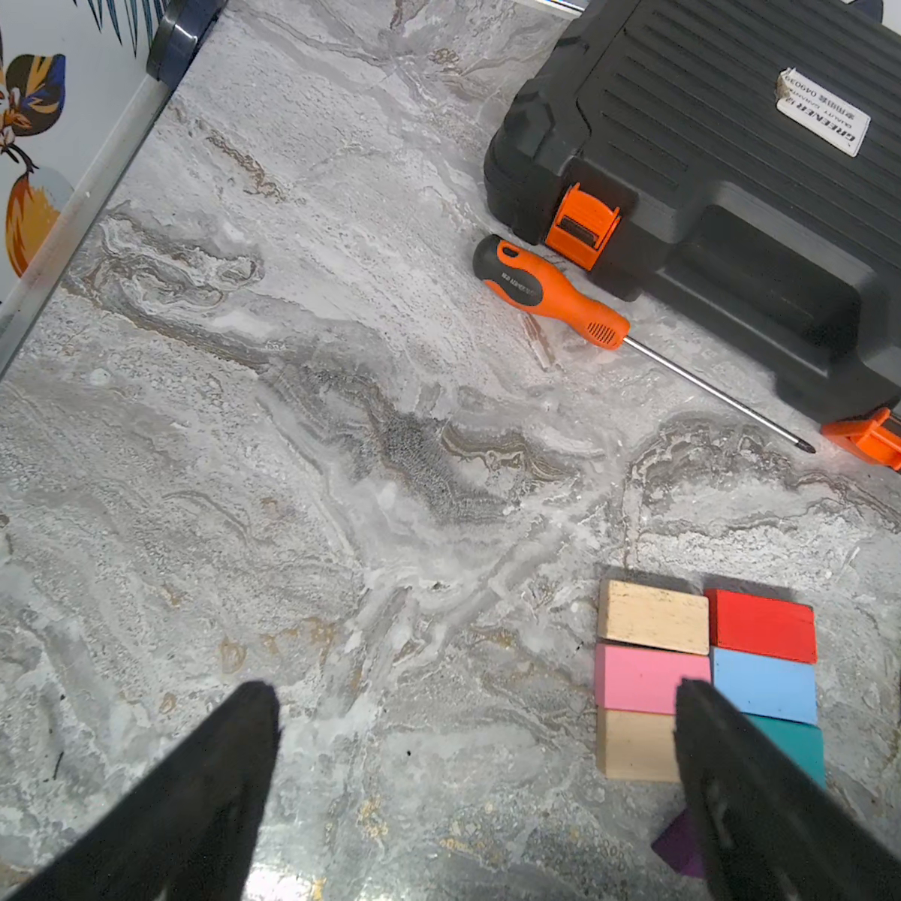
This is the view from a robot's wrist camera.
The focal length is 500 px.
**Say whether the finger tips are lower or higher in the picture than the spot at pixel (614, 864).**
higher

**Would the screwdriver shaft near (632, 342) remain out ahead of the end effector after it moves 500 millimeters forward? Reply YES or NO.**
NO

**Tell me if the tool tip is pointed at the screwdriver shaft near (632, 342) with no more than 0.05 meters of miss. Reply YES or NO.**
NO

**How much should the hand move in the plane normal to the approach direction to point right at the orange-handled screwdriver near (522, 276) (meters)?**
right: 0.027 meters and up: 0.023 meters

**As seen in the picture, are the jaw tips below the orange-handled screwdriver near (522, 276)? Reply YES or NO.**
YES

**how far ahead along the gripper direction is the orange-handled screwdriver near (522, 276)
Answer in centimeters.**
about 26.1 centimeters

